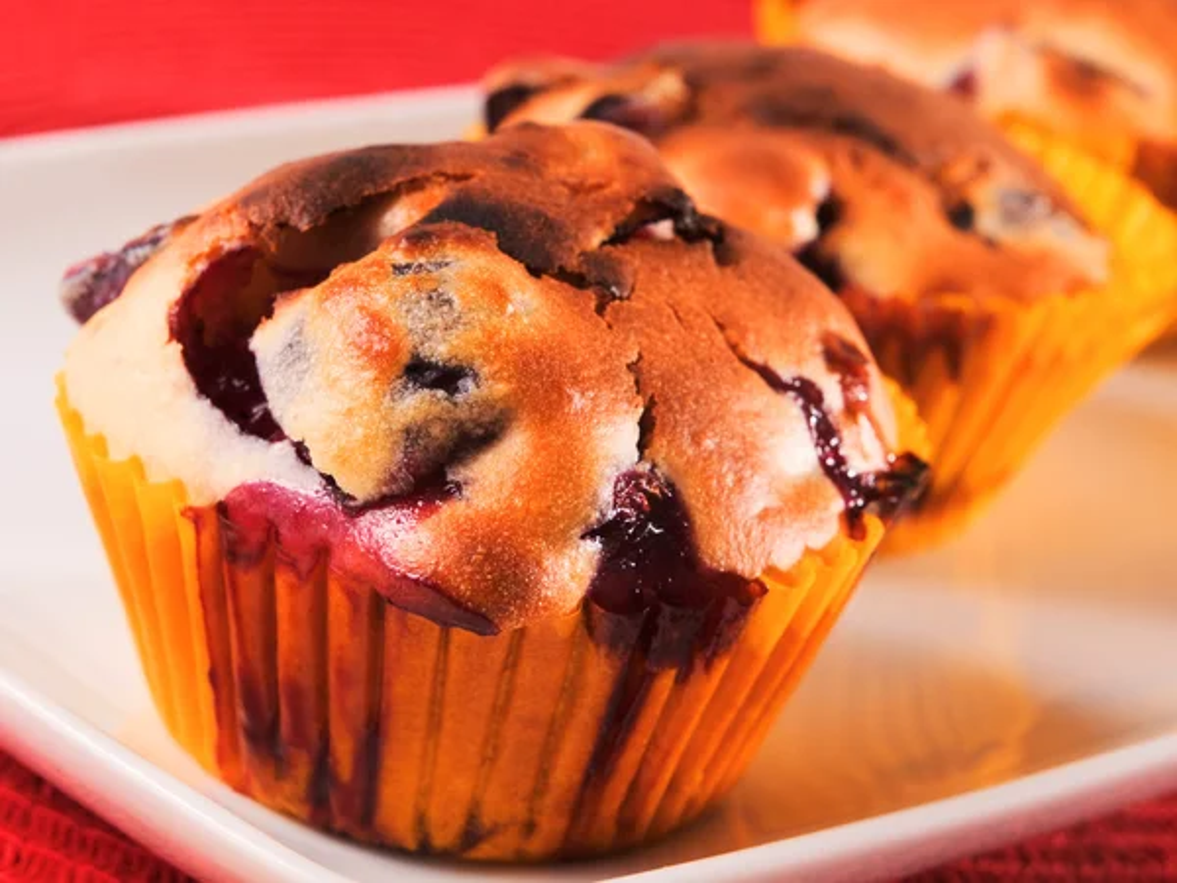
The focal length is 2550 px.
Prompt: narrower than 110mm, the muffin at <477, 489>? Answer in JSON.
Response: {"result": true}

Prompt: How much distance separates the camera from the muffin at <477, 489> (mm)? No need to be exact. Answer in JSON.
Response: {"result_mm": 206}

Prompt: Find the real distance, not the image one, between the orange paper liner at <436, 691> and the muffin at <477, 489>. Answer in mm. No need to be exact. Answer in JSON.
Response: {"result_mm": 19}

Prompt: Estimate the camera's range to the orange paper liner at <436, 691>. Answer in mm. No need to be exact. Answer in JSON.
Response: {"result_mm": 214}

